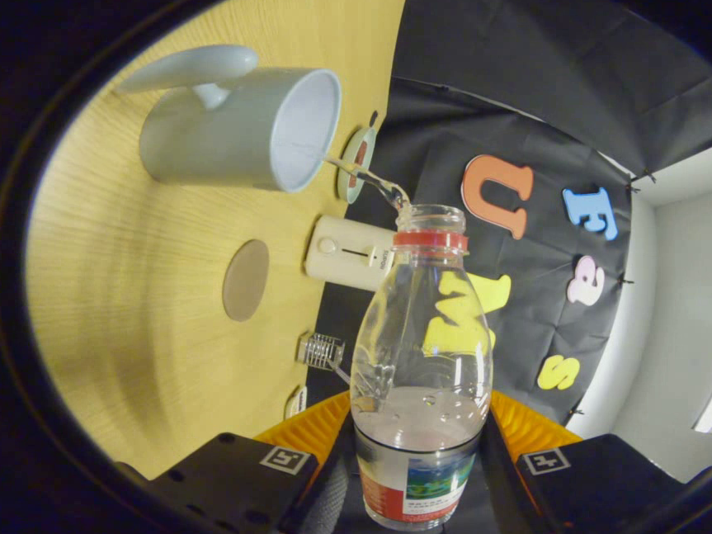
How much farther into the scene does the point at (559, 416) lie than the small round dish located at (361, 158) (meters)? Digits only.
0.355
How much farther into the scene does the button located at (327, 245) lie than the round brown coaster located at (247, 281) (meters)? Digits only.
0.192
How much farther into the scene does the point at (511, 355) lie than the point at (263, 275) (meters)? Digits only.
0.595
